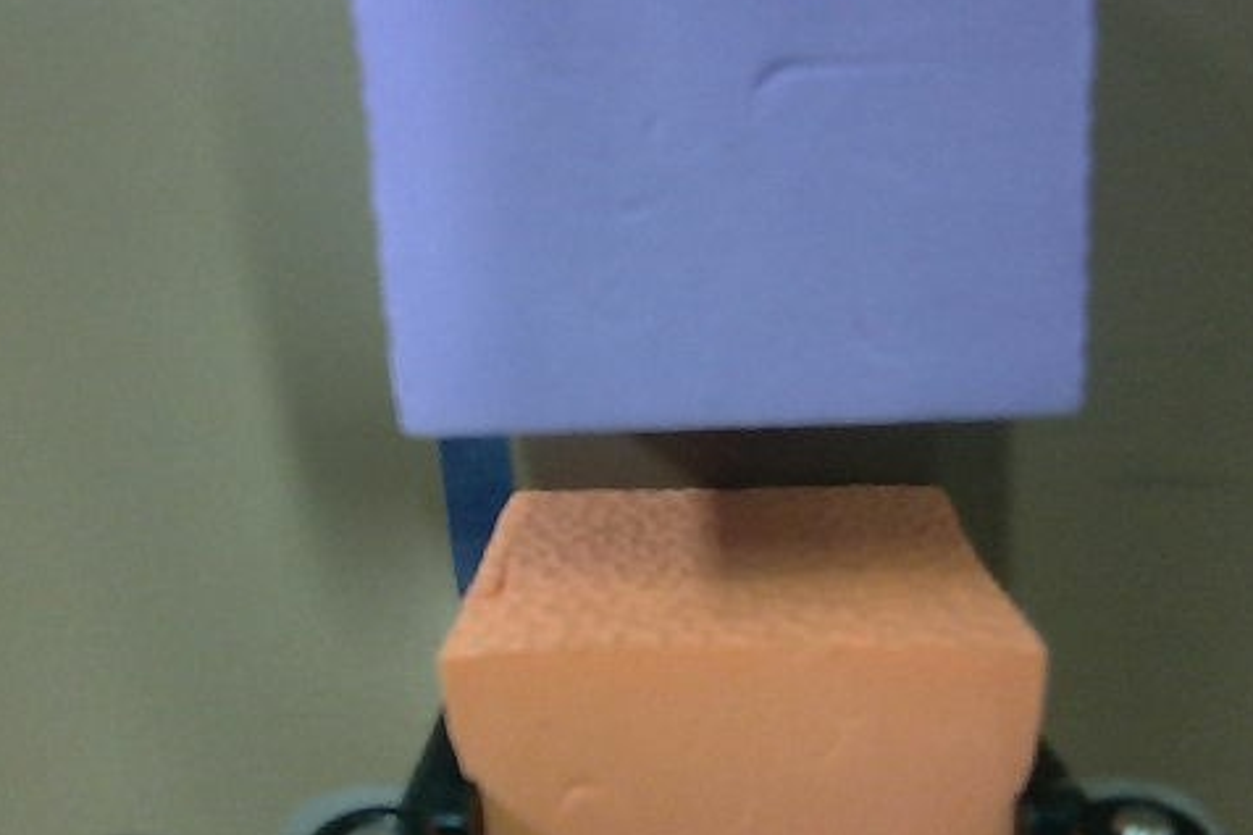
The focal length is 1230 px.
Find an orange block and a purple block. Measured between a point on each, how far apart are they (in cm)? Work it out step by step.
Orange block: at (747, 710), depth ≈ 12.1 cm
Purple block: at (728, 64), depth ≈ 9.9 cm
Difference across the image ≈ 5.7 cm
Depth difference = 12.1 - 9.9 = 2.2 cm
Straight-line distance = sqrt(difference across the image^2 + depth difference^2) = sqrt(5.7^2 + 2.2^2) = 6.1 cm
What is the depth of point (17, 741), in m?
0.187
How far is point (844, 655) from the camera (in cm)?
11.9
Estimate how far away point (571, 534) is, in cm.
15.2
